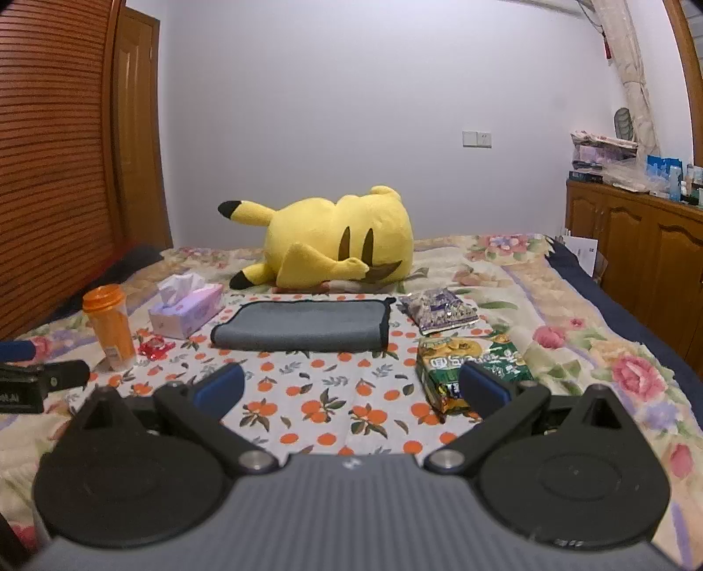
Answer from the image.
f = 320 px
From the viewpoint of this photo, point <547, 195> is 1.7 m away.
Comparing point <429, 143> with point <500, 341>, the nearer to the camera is point <500, 341>.
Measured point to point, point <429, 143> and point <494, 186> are 0.5 m apart.
